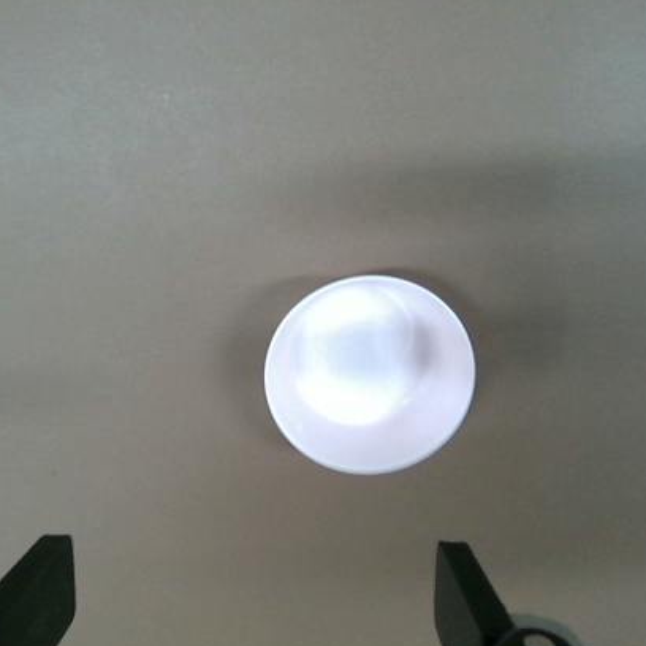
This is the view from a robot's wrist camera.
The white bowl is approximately 12 centimeters in width.
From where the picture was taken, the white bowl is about 39 centimeters away.
